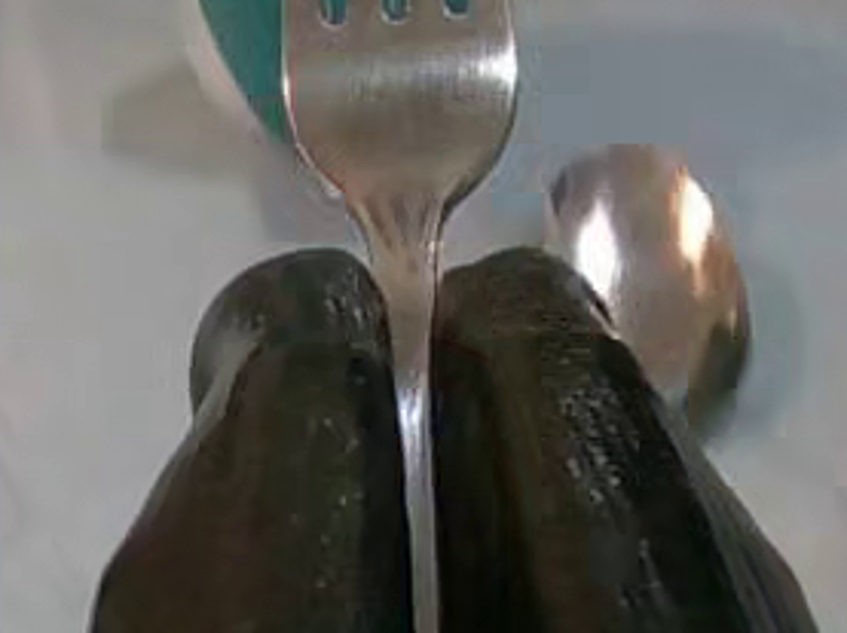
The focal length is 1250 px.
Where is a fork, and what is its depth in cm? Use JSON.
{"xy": [389, 16], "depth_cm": 12.4}
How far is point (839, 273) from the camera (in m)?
0.239
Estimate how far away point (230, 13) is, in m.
0.276
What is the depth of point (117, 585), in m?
0.066
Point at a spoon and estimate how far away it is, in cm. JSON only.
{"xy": [646, 264], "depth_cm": 21.5}
